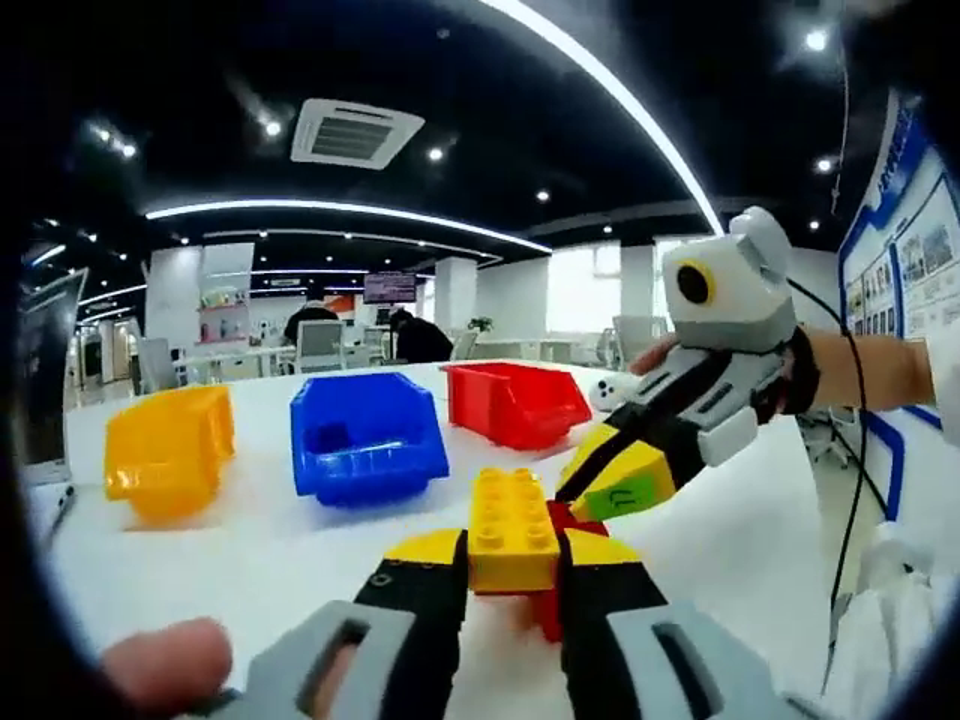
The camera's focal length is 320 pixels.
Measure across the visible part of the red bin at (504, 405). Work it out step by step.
True size ≈ 17.9 cm
Edge pixels: (449, 405), (587, 405)
Size in the image = 587 - 449 = 138 px
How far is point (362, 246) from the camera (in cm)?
497.9
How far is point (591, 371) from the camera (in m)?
1.071
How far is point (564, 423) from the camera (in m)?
0.349
